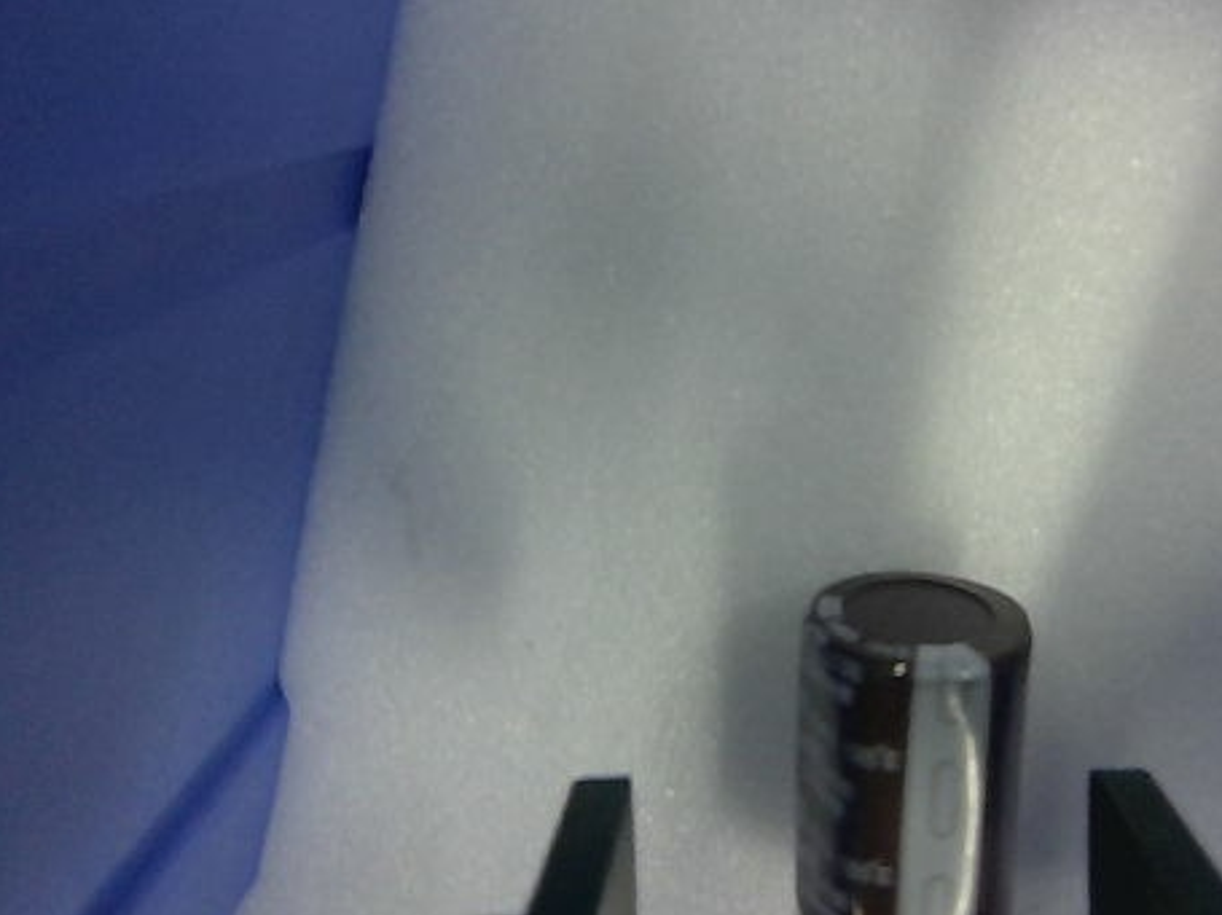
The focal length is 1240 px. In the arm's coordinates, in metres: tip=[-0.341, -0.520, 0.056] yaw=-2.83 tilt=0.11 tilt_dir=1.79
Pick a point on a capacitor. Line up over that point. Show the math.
Capacitor: pixel (911, 658)
Spot straight below the gripper: (854, 785)
Error right in the image ≈ 0.007 m
Error up in the image ≈ 0.019 m
Image right, in the arm's axes = (cos(yaw), sin(yaw)) = (cos(-2.83), sin(-2.83)) = (-0.952, -0.307)
Image up, in the arm's axes = (-sin(yaw), cos(yaw)) = (0.307, -0.952)
Move = error right · image right + error up · image up = 0.007 · (-0.952, -0.307) + 0.019 · (0.307, -0.952) = (-0.001, -0.020) m
Goal = tip + move = (-0.341, -0.520) + (-0.001, -0.020) = (-0.342, -0.540) m
Length of the move = √((-0.001)² + (-0.020)²) = 0.02002 m
Lined up already (within 0.02 m)? 0.02002 ≥ 0.02, so no
